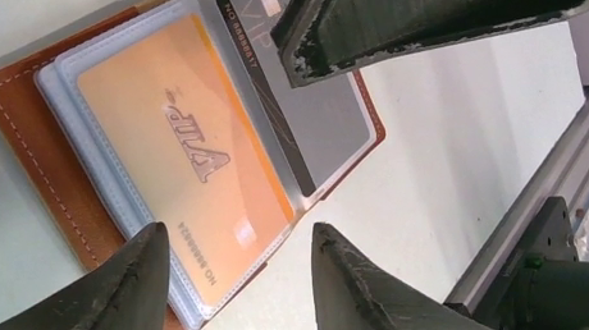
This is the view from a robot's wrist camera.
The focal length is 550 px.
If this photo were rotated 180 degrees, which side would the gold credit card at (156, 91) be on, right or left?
Right
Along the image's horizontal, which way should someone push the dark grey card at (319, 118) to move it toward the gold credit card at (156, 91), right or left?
Left
